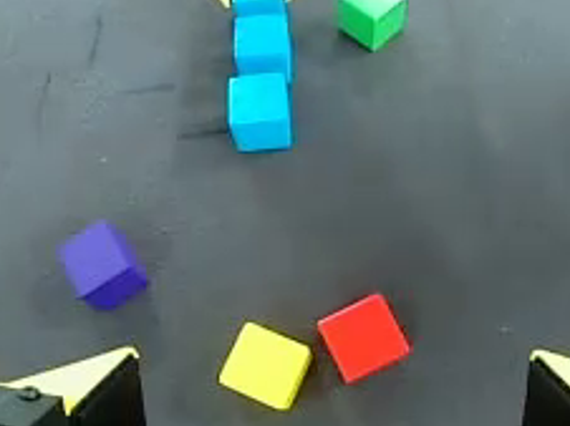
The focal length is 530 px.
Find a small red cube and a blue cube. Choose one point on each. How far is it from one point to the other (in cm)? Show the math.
Small red cube: pixel (366, 341), depth: about 21.7 cm
Blue cube: pixel (261, 97), depth: about 27.5 cm
Gap in the image plane: about 12.2 cm
Depth gap = 27.5 - 21.7 = 5.8 cm
Distance = sqrt(gap in the image plane^2 + depth gap^2) = sqrt(12.2^2 + 5.8^2) = 13.5 cm
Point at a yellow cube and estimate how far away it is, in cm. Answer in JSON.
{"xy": [266, 366], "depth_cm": 21.2}
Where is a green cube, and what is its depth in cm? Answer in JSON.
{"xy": [372, 8], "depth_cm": 30.1}
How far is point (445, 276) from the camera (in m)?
0.258
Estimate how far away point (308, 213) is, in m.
0.276
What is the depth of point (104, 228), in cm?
24.3
